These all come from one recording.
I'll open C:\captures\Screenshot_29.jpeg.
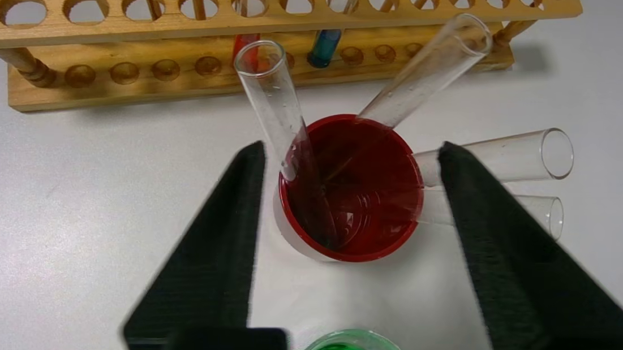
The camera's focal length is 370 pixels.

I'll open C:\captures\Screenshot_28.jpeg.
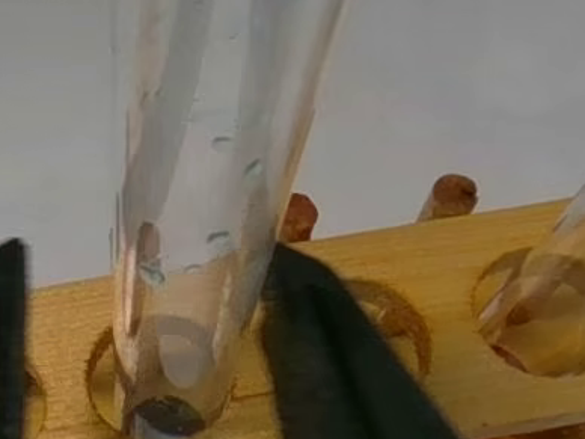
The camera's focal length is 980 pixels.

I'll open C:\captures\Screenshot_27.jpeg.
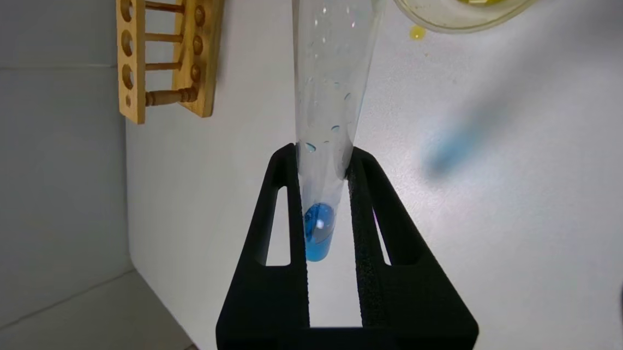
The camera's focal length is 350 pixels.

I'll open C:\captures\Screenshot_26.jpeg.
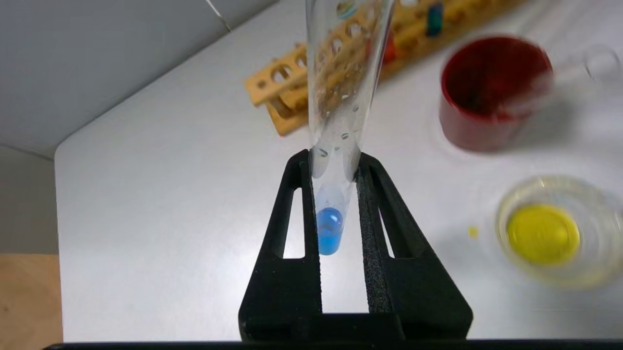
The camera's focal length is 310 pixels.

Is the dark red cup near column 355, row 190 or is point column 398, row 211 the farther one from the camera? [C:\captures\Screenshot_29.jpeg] dark red cup near column 355, row 190
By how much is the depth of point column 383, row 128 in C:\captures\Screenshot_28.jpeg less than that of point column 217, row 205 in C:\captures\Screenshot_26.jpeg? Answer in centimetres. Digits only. 13.0
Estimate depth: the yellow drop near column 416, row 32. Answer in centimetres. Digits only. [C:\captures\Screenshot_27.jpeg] 22.8
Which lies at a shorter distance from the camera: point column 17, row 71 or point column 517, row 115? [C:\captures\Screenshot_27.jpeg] point column 517, row 115
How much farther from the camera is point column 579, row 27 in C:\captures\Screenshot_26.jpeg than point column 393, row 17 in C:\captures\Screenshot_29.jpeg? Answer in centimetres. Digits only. 9.3
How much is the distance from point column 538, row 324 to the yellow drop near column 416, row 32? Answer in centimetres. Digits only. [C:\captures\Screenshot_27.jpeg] 19.8
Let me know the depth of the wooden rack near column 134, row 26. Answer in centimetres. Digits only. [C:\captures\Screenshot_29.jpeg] 20.2
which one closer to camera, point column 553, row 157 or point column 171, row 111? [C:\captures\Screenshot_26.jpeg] point column 553, row 157
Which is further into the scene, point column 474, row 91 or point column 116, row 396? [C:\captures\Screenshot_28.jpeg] point column 474, row 91
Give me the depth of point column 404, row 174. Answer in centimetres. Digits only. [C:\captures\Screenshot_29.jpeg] 21.7
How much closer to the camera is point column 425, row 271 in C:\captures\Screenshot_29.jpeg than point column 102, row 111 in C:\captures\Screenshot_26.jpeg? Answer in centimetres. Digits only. 25.8
